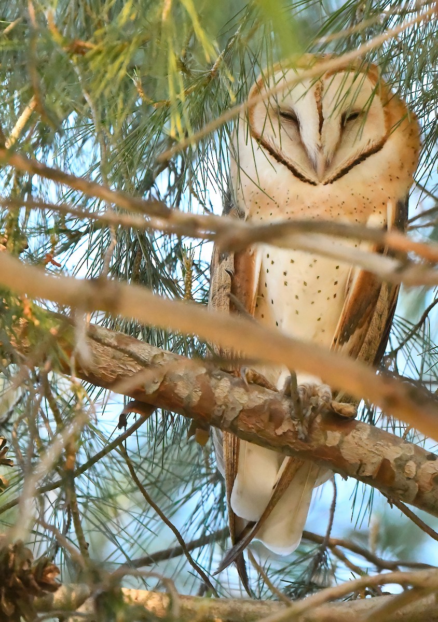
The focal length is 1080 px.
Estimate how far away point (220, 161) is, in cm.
71.0
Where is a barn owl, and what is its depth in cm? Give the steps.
Location: (295, 287)
Endpoints: (265, 541), (344, 67)
Size in pixels = sqrt((344 - 265)^2 + (541 - 67)^2) = 481 px
Actual size: about 35.8 cm
Distance from the camera = focal length * actual size / size in pixels = 1080 * 35.8 / 481 = 80.4 cm
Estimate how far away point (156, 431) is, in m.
0.79
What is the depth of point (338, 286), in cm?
79.7
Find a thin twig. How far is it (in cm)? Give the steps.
Location: (167, 521)
Endpoints: (120, 445), (217, 596)
Size in pixels = sqrt((217 - 120)^2 + (596 - 445)^2) = 179 px
Actual size: about 11.3 cm
Distance from the camera = focal length * actual size / size in pixels = 1080 * 11.3 / 179 = 68.2 cm
